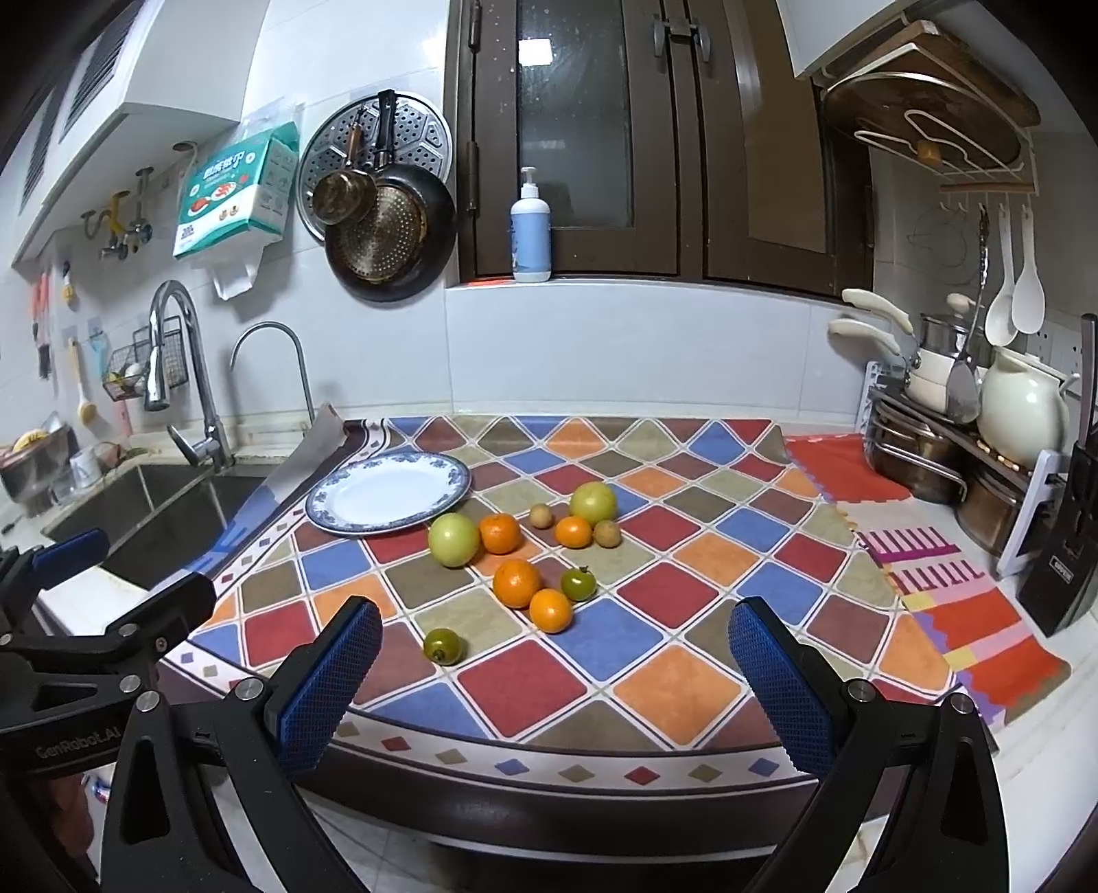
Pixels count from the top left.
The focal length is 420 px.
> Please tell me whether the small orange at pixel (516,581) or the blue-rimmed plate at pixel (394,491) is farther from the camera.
The blue-rimmed plate.
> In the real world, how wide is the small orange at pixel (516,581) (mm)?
36 mm.
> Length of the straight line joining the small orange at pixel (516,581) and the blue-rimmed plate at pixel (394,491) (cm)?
27.2 cm.
